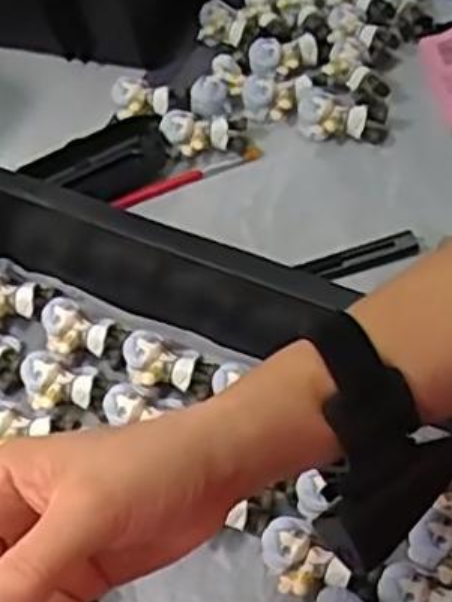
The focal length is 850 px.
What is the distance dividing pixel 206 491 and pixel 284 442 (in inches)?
1.41

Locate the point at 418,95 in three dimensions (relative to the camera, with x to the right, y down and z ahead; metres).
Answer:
(0.124, -0.130, 0.566)

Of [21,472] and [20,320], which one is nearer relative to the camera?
[21,472]

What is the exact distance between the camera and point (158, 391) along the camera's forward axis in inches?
19.92

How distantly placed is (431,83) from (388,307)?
272mm

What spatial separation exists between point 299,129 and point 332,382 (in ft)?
0.953

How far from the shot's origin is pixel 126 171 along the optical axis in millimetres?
612

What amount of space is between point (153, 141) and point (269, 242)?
11.2cm

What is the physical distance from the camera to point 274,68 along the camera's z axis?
1.964 ft

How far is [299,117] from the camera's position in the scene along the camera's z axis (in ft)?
1.901

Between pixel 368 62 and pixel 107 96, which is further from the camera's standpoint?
pixel 107 96

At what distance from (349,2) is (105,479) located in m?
0.416

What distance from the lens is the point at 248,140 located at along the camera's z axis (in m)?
0.592

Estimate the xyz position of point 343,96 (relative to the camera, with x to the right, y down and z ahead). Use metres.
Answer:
(0.077, -0.130, 0.573)

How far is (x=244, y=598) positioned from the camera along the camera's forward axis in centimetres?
42.2

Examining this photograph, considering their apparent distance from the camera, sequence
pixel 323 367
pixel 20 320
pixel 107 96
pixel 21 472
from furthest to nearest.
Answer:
pixel 107 96
pixel 20 320
pixel 323 367
pixel 21 472

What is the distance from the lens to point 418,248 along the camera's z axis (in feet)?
1.701

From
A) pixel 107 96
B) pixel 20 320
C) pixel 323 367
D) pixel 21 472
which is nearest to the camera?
pixel 21 472

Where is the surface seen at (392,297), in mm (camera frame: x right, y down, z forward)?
(67, -1, 344)

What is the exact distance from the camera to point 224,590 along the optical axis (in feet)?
1.408

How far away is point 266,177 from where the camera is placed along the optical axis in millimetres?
574

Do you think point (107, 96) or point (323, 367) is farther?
point (107, 96)

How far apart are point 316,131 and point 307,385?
285mm
